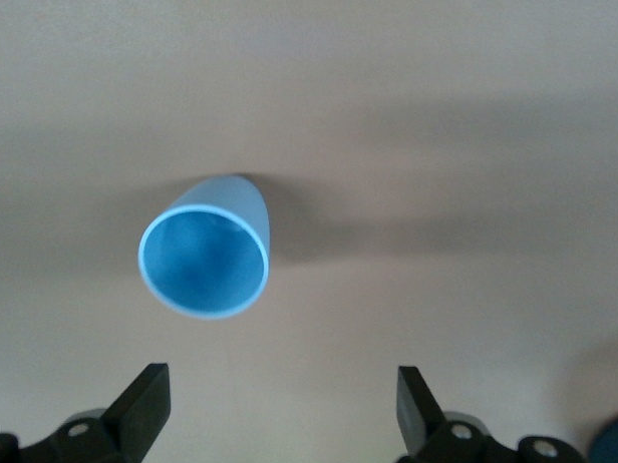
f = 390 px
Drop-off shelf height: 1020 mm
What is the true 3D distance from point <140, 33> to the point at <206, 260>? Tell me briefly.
About 169 mm, straight-line.
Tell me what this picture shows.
It shows a light blue cup with its open end facing the camera, casting shadows on a pale surface, with two dark gripper fingers below it and a dark blue object cut off at the lower right corner.
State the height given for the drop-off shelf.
1020 mm
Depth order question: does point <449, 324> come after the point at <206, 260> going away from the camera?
yes
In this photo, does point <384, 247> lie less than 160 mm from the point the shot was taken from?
no
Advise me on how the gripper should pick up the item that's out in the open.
Grip it gently around its sides.
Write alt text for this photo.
A blue cup on a pale, plain surface, seen from above with black gripper fingers at the bottom edge.
